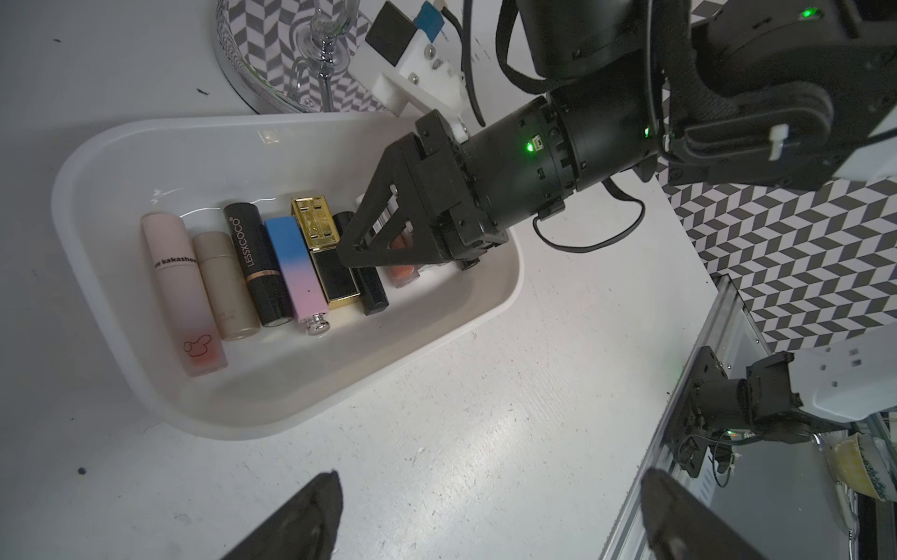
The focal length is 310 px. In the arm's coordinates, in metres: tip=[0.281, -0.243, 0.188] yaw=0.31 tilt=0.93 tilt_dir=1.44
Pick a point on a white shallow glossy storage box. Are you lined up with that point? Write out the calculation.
White shallow glossy storage box: at (179, 166)
Spot straight below the gripper: (361, 444)
Offset right in the image ~ -0.131 m
Offset up in the image ~ 0.149 m
Image right, in the arm's axes = (cos(yaw), sin(yaw)) = (cos(0.31), sin(0.31)) = (0.952, 0.305)
Image up, in the arm's axes = (-sin(yaw), cos(yaw)) = (-0.305, 0.952)
Move = offset right * image right + offset up * image up = -0.131 * (0.952, 0.305) + 0.149 * (-0.305, 0.952) = (-0.170, 0.102) m
New position = tip + move = (0.281, -0.243) + (-0.170, 0.102) = (0.111, -0.141) m
Length of the move = sqrt((-0.170)**2 + 0.102**2) = 0.198 m
Lined up (within 0.02 m)? 0.198 >= 0.02, so no
